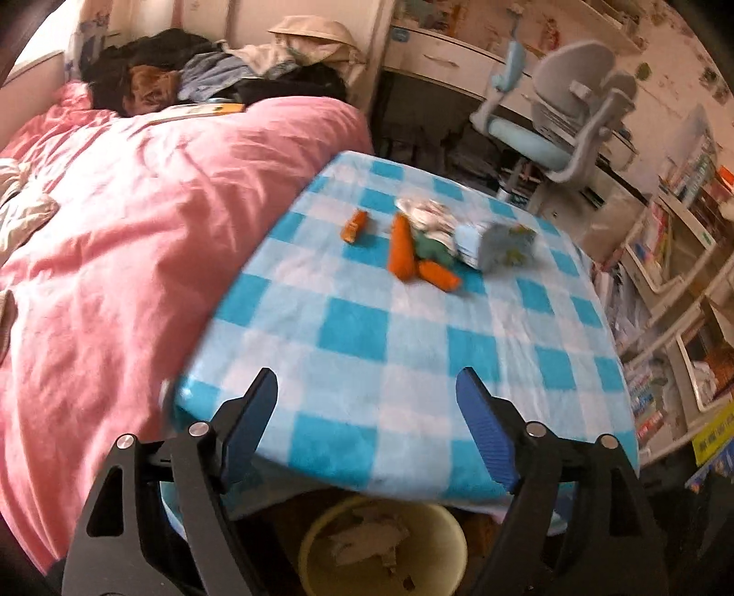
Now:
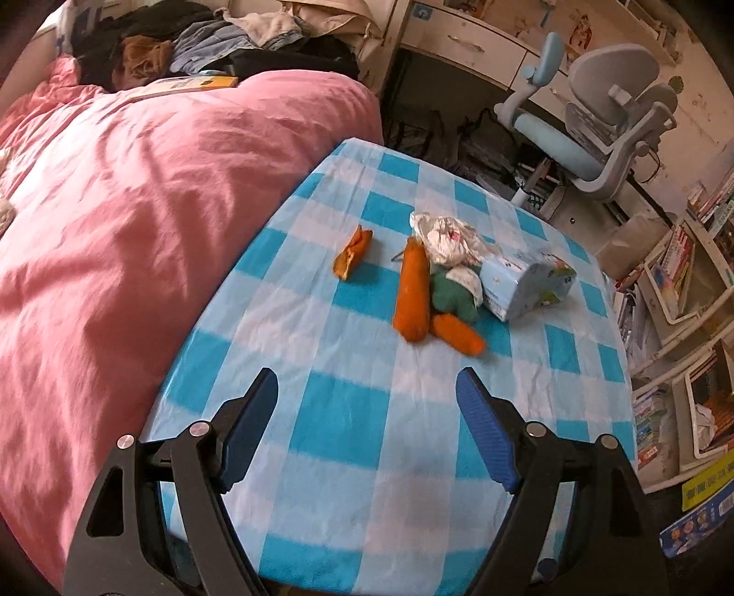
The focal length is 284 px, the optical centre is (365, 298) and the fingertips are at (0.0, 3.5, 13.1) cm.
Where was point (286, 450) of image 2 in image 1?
[314, 348]
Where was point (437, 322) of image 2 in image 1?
[421, 267]
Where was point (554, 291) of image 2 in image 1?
[521, 251]
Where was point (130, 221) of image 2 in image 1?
[189, 200]
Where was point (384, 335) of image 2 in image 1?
[382, 276]
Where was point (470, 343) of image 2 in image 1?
[449, 281]
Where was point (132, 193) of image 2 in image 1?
[185, 184]
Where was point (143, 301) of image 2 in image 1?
[204, 251]
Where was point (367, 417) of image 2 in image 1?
[373, 327]
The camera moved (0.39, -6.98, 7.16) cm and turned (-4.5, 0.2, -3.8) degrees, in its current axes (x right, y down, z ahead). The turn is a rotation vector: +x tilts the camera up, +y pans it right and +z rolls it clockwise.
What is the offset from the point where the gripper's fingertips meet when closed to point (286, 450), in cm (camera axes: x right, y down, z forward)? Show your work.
Same point in image 1: (314, 348)
Lens distortion: too large to triangulate
Depth by eye ≈ 14.3 cm
Right of the camera ≈ -4.6 cm
Down from the camera ≈ 8.9 cm
From the fingertips = (right, down, depth) − fingertips = (-4.6, 8.9, 14.3) − (0.0, 3.5, 13.1) = (-4.6, 5.4, 1.2) cm
Between the fingers? no
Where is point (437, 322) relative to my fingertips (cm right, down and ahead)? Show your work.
Same point in image 1: (421, 267)
Lens distortion: small
Corrected for the turn = (421, 267) rotated by (4.5, -0.2, 3.8) degrees = (423, 248)
Disparity in y = 248 − 322 = -74 px
Pixels from centre = 248 − 298 = -50 px
Depth = (focal length × move down − pixels from centre × move ahead) ÷ disparity = (284 × (-6.98) − (-50) × 7.16) ÷ (-74) = (-1982.32 − (-358)) ÷ (-74) = -1624.32 ÷ (-74) = 22.0 cm
Right of the camera ≈ 5.8 cm
Down from the camera ≈ 2.0 cm
From the fingertips = (right, down, depth) − fingertips = (5.8, 2.0, 22.0) − (0.0, 3.5, 13.1) = (5.8, -1.5, 8.9) cm
Between the fingers? no
